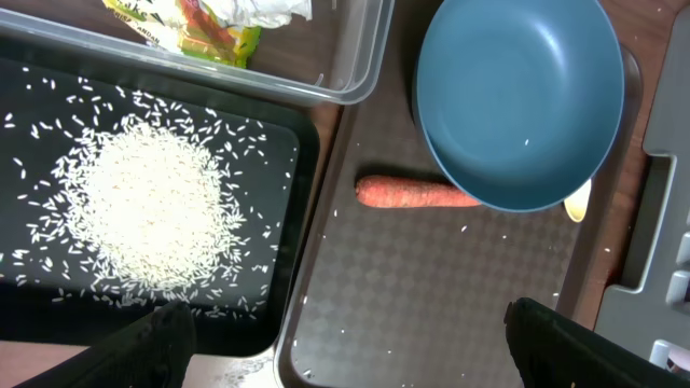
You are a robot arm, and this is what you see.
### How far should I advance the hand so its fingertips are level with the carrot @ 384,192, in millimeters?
roughly 188 millimeters

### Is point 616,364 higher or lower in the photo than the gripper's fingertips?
lower

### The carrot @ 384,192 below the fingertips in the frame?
no

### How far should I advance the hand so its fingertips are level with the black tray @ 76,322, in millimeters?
roughly 115 millimeters

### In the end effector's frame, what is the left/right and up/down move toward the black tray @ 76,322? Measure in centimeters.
left: 19.8 centimeters and down: 12.3 centimeters

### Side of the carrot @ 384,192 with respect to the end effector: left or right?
right

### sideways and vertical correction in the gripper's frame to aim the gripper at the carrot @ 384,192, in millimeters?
right: 30 millimeters and down: 52 millimeters

